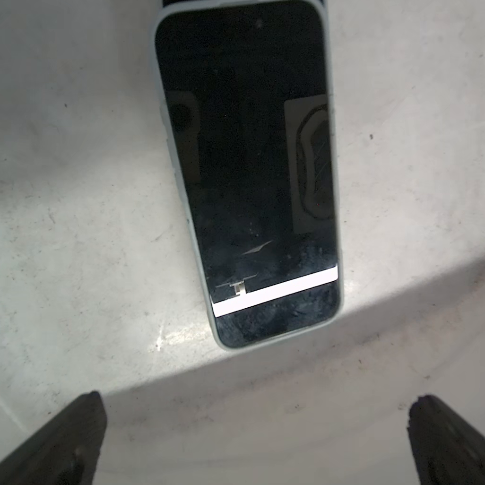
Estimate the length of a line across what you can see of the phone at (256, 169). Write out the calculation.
Real span: about 7.6 cm
Edges: (177, 178), (333, 161)
Span in the image = sqrt((333 - 177)^2 + (178 - 161)^2) = 157 px
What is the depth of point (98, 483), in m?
0.168
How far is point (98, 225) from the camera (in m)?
0.154
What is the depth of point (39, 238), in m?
0.150
